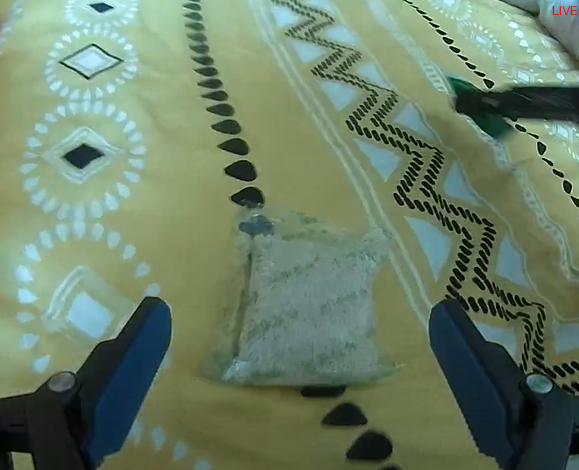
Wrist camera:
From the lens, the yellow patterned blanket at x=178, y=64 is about 0.254 m away.
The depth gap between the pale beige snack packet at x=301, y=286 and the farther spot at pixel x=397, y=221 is 0.044 m.
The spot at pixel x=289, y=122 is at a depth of 0.251 m.
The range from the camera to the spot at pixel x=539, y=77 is 0.420 m.
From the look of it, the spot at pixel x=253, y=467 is 0.124 m from the camera.
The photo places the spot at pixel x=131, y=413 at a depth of 0.077 m.
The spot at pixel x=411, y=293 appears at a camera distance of 0.196 m.
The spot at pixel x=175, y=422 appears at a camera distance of 0.128 m.
